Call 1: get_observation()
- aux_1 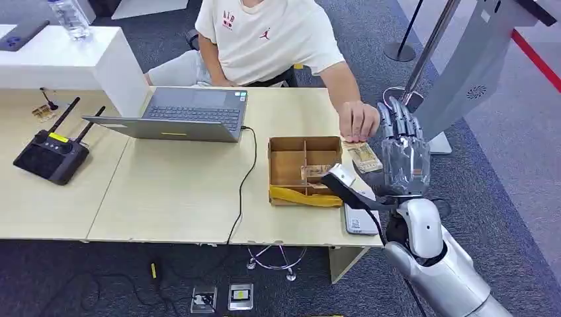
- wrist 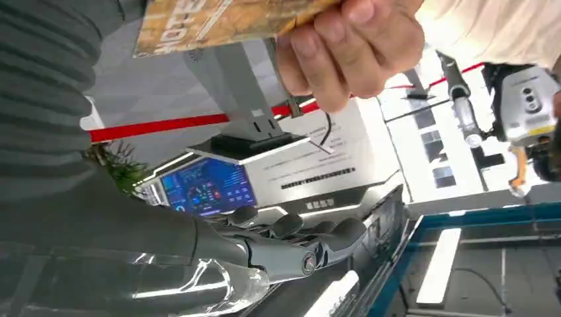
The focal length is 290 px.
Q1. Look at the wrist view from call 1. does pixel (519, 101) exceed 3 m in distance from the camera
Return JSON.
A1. {"value": false}

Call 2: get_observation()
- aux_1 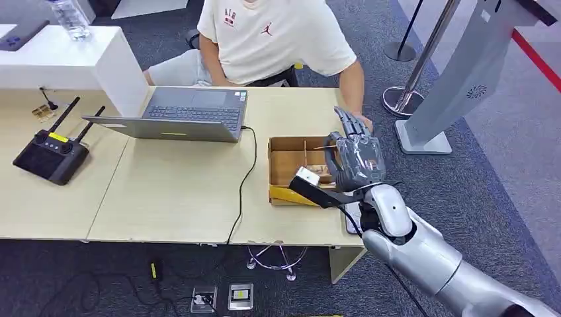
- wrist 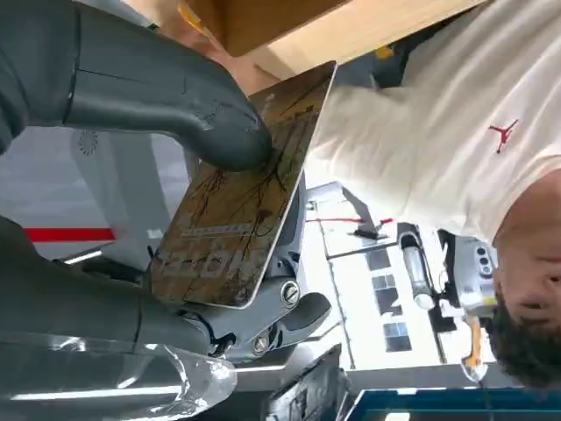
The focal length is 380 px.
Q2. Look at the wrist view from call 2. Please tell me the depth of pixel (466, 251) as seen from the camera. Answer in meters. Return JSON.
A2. {"value_m": 1.70}

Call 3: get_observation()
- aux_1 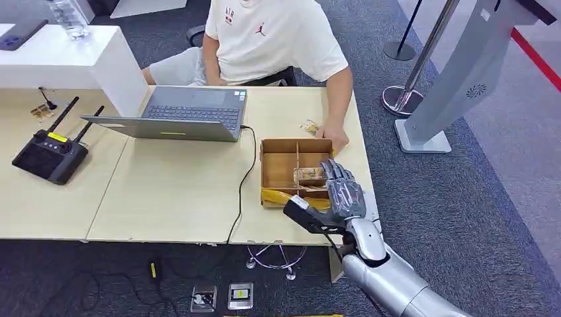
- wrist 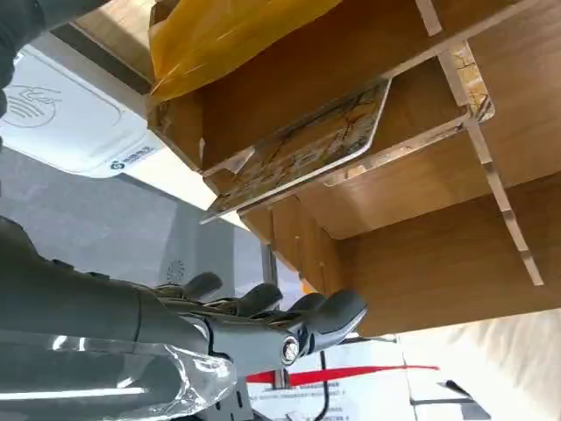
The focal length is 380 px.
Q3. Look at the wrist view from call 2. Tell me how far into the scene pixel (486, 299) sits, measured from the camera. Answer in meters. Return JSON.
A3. {"value_m": 1.66}

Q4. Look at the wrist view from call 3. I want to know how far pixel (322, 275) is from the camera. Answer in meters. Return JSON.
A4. {"value_m": 0.23}

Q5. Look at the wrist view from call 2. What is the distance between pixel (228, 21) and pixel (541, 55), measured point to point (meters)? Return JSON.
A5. {"value_m": 0.48}

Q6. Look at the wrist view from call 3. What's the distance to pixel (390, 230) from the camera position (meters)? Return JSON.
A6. {"value_m": 0.25}

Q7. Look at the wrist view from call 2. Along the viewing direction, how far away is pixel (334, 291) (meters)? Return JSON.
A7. {"value_m": 5.23}

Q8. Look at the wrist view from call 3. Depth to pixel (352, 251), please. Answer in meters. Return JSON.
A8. {"value_m": 0.25}

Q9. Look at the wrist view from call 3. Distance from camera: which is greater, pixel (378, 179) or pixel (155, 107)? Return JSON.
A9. {"value": "pixel (378, 179)"}

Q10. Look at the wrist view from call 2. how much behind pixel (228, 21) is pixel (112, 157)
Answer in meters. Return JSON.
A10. {"value_m": 0.91}

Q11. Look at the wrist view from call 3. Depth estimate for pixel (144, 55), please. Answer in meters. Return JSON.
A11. {"value_m": 0.21}

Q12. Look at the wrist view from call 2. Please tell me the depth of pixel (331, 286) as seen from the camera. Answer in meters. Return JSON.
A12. {"value_m": 5.26}

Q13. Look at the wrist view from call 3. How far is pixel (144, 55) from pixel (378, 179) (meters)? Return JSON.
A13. {"value_m": 0.15}

